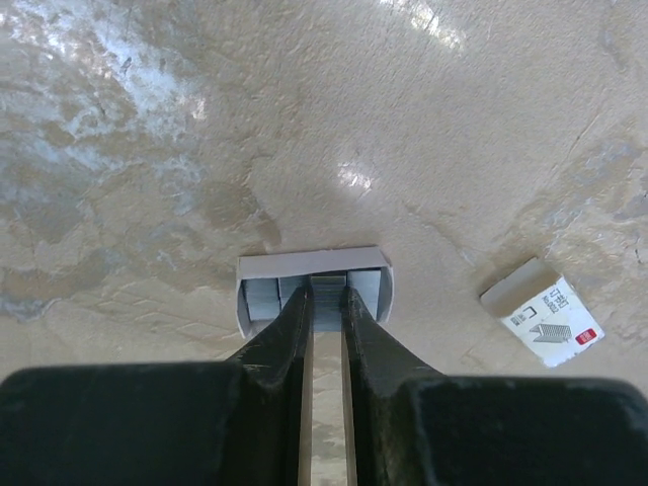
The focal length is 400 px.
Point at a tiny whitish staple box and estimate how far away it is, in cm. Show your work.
Position in the image: (542, 312)
Edge pixels: (515, 335), (575, 291)
Apparent size = sqrt((575 - 515)**2 + (335 - 291)**2) = 74 px
Physical size ~ 3.0 cm
Distance = focal length * physical size / apparent size = 400 * 3.0 / 74 = 16.2 cm
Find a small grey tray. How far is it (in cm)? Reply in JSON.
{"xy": [312, 264], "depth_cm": 14.8}
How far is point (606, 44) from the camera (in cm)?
12.5
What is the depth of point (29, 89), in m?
0.109
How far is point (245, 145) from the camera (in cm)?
12.6
